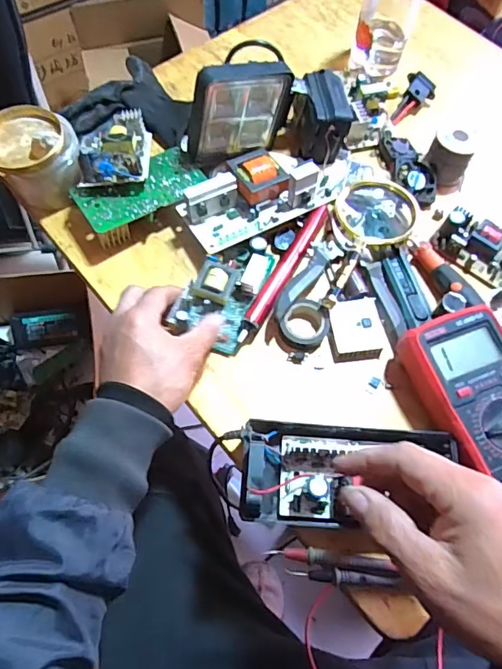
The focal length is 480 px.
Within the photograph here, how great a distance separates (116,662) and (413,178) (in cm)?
59.8

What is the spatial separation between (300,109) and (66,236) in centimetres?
30.1

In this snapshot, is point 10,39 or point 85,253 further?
point 10,39

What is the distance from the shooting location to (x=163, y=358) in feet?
1.244

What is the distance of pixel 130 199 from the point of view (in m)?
0.503

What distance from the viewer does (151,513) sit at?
0.521 m

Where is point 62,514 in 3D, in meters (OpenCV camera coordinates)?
(-0.122, 0.117, 0.309)

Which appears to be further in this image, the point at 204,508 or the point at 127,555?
the point at 204,508

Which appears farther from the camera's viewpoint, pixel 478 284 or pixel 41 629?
pixel 478 284

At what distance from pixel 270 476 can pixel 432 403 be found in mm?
156

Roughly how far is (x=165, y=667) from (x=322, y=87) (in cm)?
61.9

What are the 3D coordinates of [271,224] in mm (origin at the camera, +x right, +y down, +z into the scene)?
(21, -117, 507)

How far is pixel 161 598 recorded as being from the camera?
488 mm

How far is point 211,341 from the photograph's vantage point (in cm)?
42.0

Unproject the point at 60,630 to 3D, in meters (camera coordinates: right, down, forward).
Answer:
(-0.116, 0.180, 0.290)

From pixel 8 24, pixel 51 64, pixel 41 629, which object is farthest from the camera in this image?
pixel 51 64

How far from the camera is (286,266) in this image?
1.622 feet

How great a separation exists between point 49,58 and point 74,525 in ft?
3.925

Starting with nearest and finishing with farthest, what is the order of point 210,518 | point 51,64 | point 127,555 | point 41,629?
1. point 41,629
2. point 127,555
3. point 210,518
4. point 51,64

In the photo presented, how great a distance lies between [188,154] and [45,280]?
2.002ft

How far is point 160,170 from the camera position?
0.525 meters

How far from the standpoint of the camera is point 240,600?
0.486 m

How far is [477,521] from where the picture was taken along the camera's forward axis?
0.253 m
